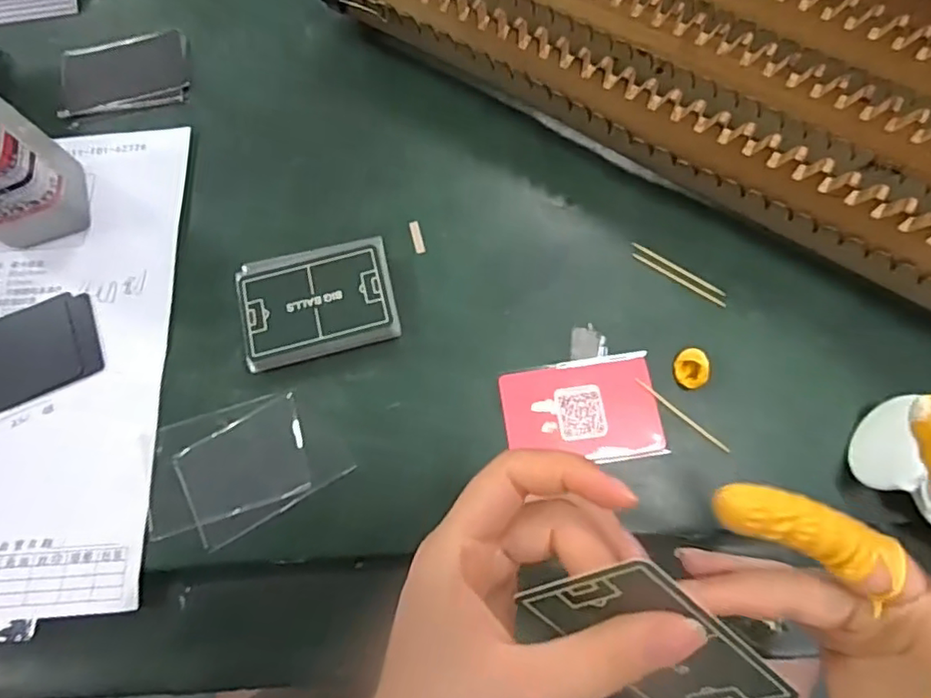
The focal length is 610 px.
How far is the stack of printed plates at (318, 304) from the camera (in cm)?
36.4
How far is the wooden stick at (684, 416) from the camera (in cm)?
34.0
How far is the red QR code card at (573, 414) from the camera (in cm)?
34.3
